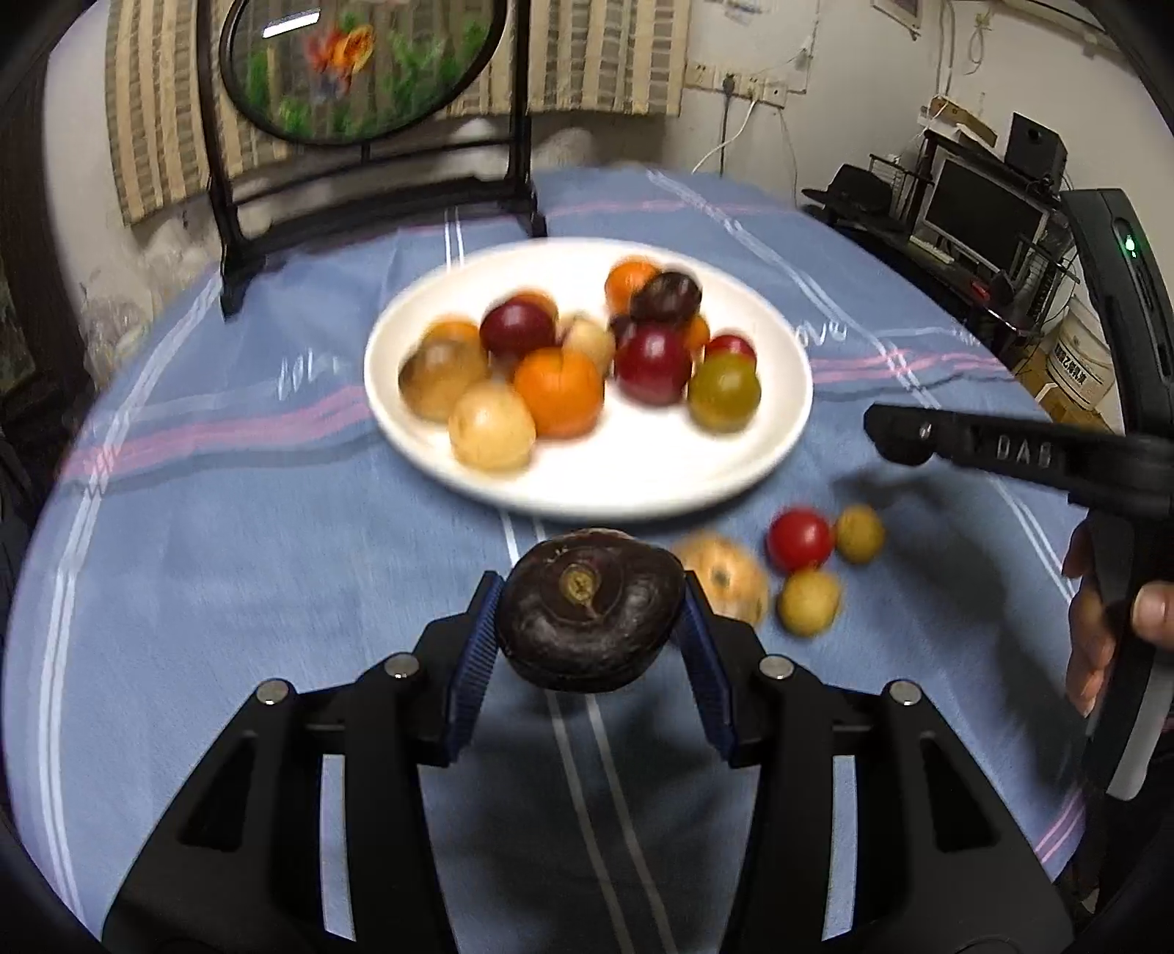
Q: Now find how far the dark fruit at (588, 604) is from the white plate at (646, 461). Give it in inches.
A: 4.8in
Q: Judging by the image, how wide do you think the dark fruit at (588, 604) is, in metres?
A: Somewhere near 0.041m.
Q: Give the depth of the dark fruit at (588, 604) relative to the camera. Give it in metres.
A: About 0.101m from the camera.
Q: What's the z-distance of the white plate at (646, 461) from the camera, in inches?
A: About 8.5in.
